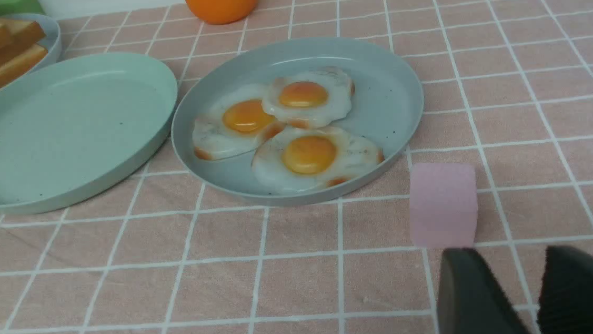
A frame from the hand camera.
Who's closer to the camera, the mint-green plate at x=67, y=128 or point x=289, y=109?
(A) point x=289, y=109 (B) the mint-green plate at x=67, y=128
A
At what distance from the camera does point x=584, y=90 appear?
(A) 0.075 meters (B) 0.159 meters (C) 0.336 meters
C
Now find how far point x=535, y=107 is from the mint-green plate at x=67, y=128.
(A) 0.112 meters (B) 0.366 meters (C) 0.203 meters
B
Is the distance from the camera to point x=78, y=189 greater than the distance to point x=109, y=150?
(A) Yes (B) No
B
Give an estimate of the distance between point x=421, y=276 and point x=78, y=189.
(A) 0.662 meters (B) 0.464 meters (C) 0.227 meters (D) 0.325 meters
C
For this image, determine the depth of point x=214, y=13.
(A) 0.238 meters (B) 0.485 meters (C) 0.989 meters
B
